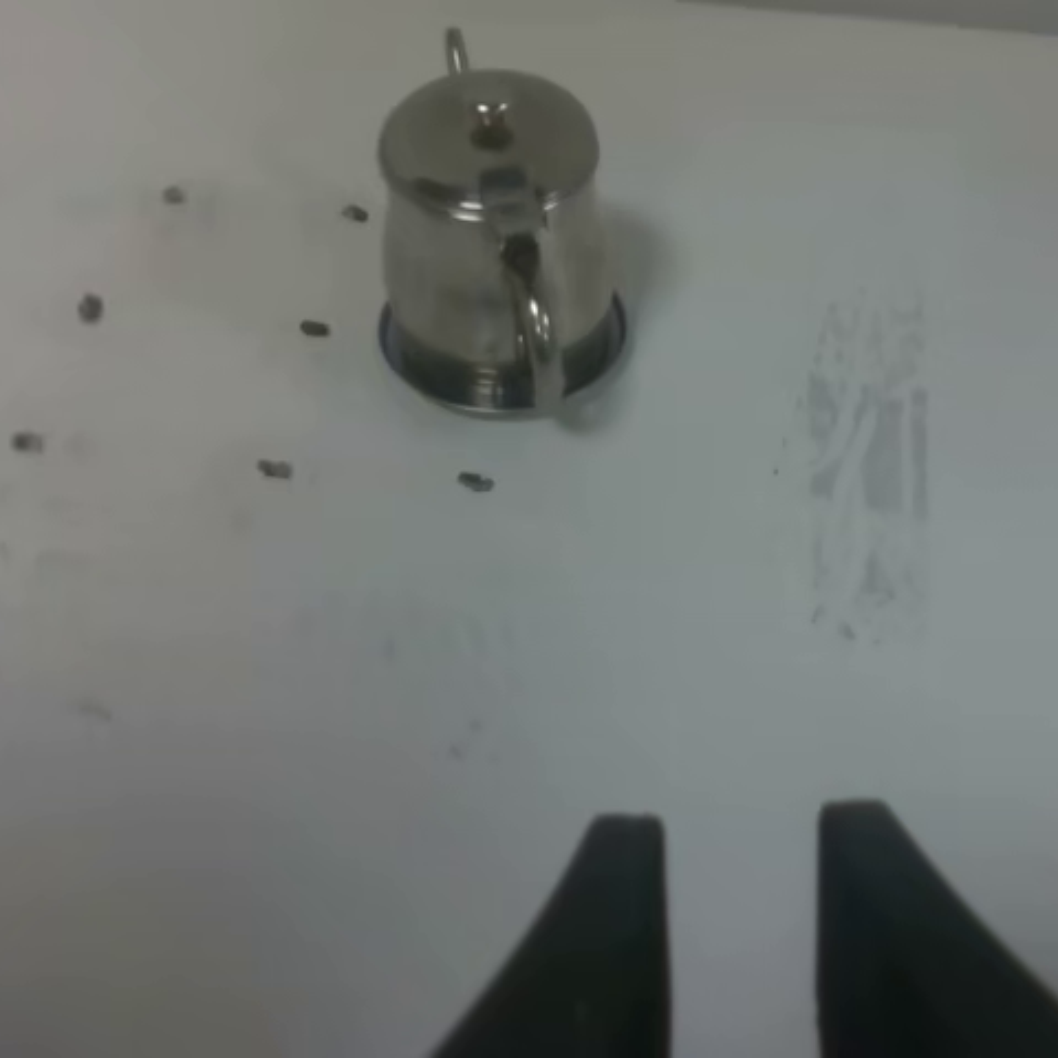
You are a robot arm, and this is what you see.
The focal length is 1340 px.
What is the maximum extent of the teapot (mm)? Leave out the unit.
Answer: 117
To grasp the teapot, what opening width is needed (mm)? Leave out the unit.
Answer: 72
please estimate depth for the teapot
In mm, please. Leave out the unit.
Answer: 426
